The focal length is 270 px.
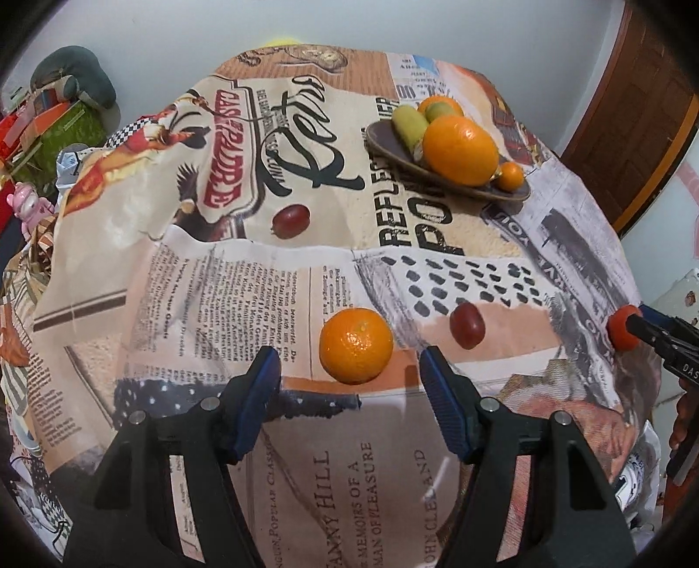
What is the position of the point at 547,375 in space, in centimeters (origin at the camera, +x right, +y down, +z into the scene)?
(13.5, 6.4, 13.9)

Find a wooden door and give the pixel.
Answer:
(634, 109)

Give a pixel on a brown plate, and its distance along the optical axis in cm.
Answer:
[455, 184], 19.8 cm

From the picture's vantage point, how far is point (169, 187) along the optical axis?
0.184m

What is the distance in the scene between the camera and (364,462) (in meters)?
0.104

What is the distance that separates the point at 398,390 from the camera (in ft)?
0.430

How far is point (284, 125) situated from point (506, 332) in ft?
0.931

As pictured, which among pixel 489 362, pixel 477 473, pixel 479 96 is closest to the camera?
pixel 477 473

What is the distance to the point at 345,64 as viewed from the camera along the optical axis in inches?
15.48

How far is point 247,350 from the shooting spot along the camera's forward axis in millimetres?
134

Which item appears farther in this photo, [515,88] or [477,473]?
[515,88]

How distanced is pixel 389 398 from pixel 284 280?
9.4 centimetres

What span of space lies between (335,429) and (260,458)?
4.3 cm

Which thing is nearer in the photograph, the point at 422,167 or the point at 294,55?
the point at 422,167

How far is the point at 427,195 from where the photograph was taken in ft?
0.742

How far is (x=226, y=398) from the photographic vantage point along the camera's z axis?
7.4cm

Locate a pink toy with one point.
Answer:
(31, 206)

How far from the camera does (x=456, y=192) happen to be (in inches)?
9.22

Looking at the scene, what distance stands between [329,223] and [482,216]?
142 mm

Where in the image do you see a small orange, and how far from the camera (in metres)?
[356,345], 0.123 metres

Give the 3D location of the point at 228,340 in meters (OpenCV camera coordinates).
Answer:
(-0.067, 0.032, 0.134)
